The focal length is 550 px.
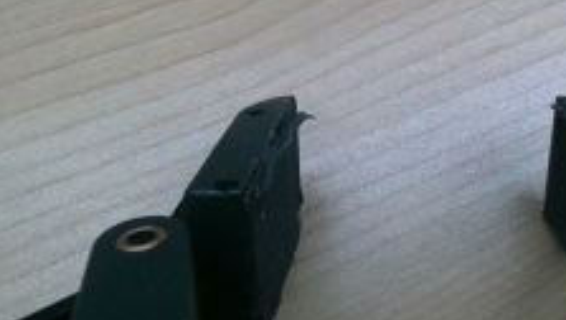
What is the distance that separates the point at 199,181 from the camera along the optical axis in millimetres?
72

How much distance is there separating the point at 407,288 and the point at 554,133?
3.8 cm

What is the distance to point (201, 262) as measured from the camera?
7.3cm

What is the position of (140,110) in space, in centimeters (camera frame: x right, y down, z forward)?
(-3.0, -1.1, 12.5)

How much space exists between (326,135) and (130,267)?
0.195 ft

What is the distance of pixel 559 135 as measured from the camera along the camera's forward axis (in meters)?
0.08

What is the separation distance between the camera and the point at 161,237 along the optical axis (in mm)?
70

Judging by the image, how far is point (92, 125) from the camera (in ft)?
0.41

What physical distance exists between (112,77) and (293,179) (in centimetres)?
6.1

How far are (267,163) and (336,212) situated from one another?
3.4 centimetres

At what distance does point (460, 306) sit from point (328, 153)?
3.9cm

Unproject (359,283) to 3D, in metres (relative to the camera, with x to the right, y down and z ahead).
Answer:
(0.014, 0.022, 0.102)

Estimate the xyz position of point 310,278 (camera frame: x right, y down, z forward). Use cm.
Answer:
(0.6, 2.2, 10.4)

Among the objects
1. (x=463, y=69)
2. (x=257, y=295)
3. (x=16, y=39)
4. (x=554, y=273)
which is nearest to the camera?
(x=257, y=295)

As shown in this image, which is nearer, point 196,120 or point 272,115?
point 272,115

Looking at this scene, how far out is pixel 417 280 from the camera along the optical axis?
0.331 feet

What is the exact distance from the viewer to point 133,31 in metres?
0.14

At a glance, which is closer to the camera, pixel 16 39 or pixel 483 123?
pixel 483 123

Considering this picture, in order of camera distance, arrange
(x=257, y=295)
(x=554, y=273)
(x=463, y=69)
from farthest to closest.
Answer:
1. (x=463, y=69)
2. (x=554, y=273)
3. (x=257, y=295)

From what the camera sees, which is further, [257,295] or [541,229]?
[541,229]

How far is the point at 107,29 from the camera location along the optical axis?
0.449 feet

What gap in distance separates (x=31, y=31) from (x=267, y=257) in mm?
96

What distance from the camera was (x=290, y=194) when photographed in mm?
87
